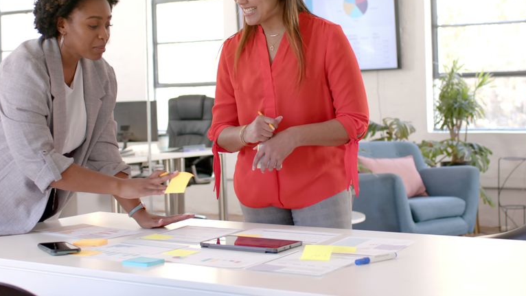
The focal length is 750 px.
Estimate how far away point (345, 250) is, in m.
1.675
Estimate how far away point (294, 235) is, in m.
1.905
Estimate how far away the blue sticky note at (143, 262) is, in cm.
160.9
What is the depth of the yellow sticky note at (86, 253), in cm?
177.7
